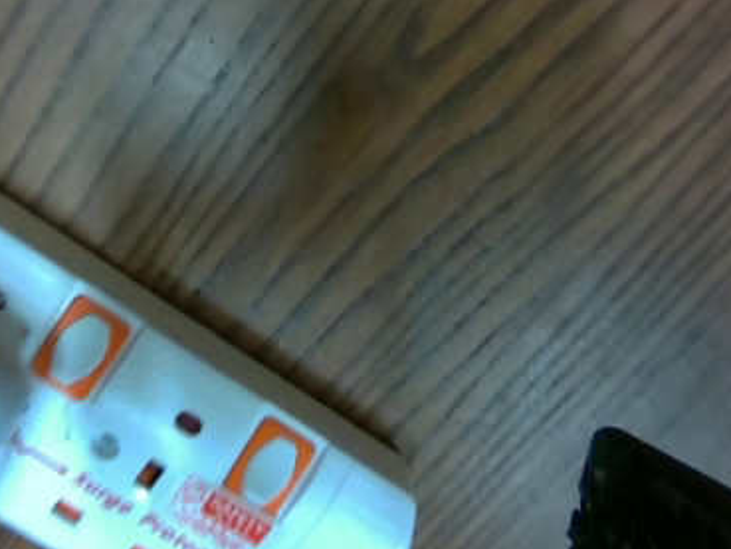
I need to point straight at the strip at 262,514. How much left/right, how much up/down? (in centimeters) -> left: 0.3, down: 5.8
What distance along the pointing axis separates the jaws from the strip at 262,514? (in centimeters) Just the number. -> 4.1
